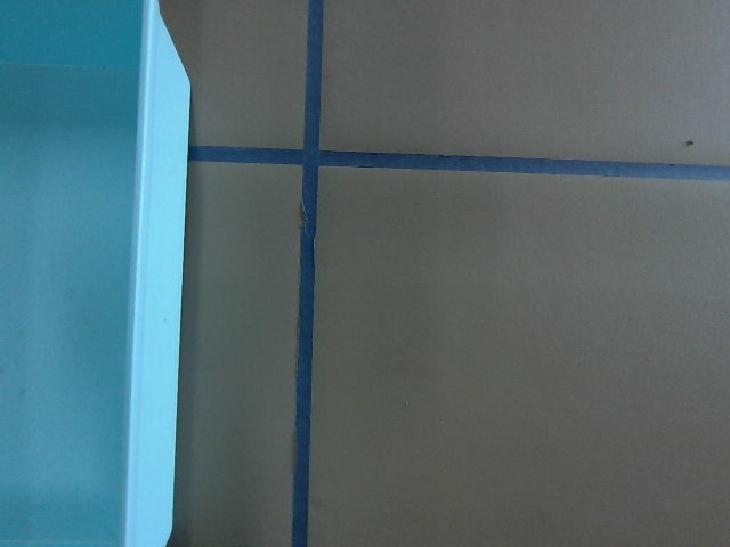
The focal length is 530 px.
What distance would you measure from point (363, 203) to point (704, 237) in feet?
0.781

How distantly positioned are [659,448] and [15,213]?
45.4 cm

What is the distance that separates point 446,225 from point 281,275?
0.115 metres

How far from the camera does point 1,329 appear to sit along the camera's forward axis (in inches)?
13.13

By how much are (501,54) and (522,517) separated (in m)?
0.314

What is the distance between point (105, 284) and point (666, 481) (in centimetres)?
39.7

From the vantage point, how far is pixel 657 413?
0.360 meters

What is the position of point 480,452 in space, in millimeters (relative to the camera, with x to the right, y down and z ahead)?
(76, 121, 352)

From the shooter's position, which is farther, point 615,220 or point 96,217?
point 615,220

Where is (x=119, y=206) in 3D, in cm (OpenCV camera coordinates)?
(-15.9, -4.2, 34.0)

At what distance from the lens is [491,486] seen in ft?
1.155

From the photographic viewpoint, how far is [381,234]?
352 millimetres

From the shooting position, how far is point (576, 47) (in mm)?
363

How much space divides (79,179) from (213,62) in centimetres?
11.6

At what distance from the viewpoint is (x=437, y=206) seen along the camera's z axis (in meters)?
0.355

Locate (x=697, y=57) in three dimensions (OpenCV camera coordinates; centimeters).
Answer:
(23.2, -15.1, 36.8)

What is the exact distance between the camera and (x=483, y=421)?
353 millimetres

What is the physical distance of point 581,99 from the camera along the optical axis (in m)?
0.363

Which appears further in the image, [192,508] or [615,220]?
[615,220]

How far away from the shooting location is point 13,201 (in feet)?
1.103
